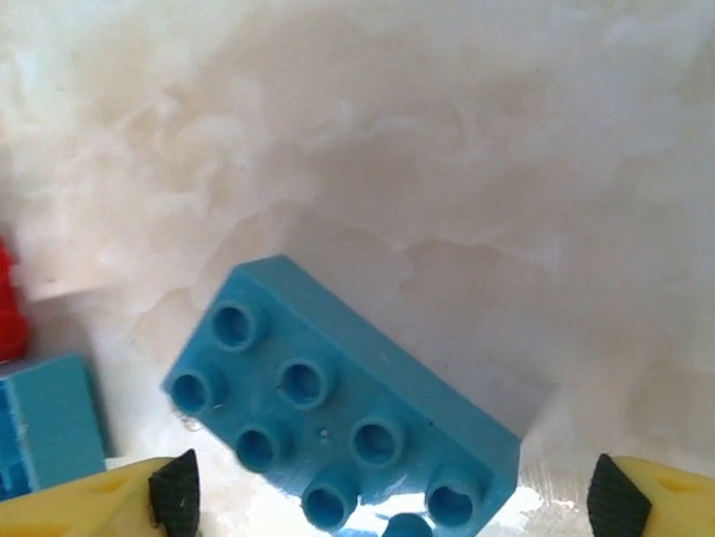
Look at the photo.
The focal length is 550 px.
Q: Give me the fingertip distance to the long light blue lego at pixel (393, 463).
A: Something like 4 millimetres.
